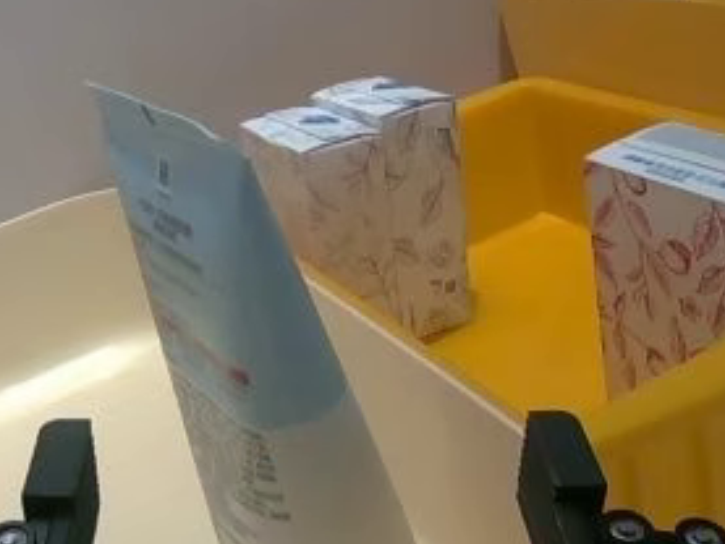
Comparing how far pixel (187,1) and pixel (495,414) are from the camera, the nearer is pixel (495,414).
Comparing how far pixel (249,294) and pixel (234,45) are from the camera, the nearer is pixel (249,294).
Comparing how far pixel (566,30) and pixel (700,401) are from the camera, the nearer is pixel (700,401).
